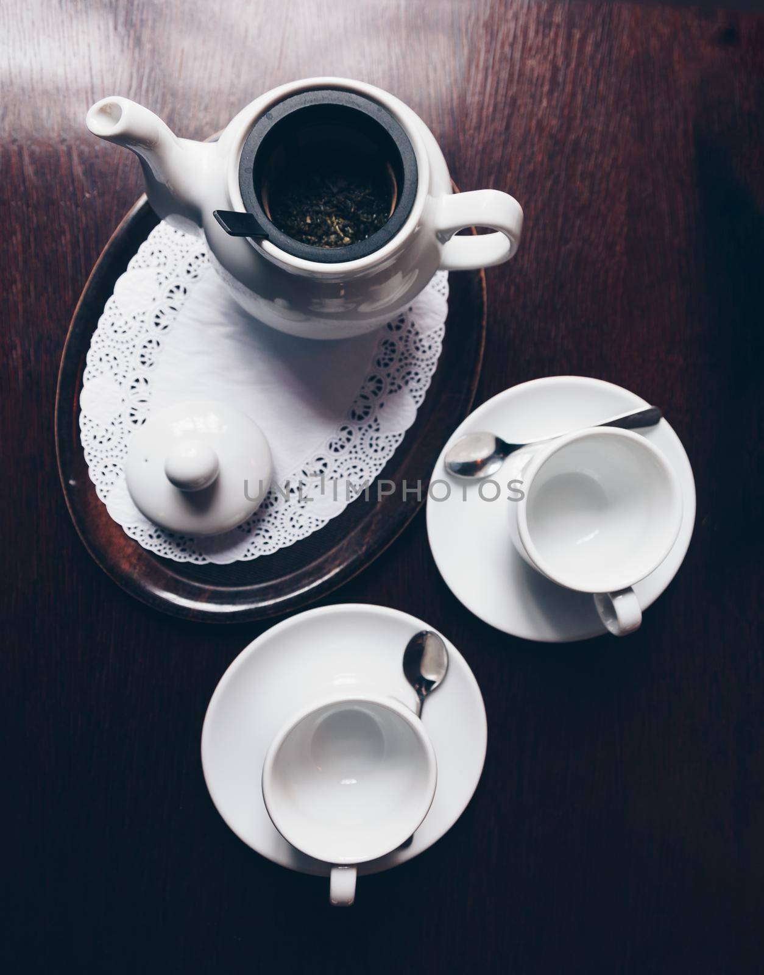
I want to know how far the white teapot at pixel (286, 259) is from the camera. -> The white teapot at pixel (286, 259) sits about 0.370 m away.
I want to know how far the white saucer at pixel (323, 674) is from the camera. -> The white saucer at pixel (323, 674) sits about 0.479 m away.
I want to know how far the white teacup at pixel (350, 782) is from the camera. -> The white teacup at pixel (350, 782) sits about 0.483 m away.
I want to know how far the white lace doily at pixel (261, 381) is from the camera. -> The white lace doily at pixel (261, 381) sits about 0.473 m away.
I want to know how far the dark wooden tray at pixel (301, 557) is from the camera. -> The dark wooden tray at pixel (301, 557) sits about 0.481 m away.
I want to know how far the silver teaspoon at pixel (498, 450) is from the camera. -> The silver teaspoon at pixel (498, 450) sits about 0.477 m away.
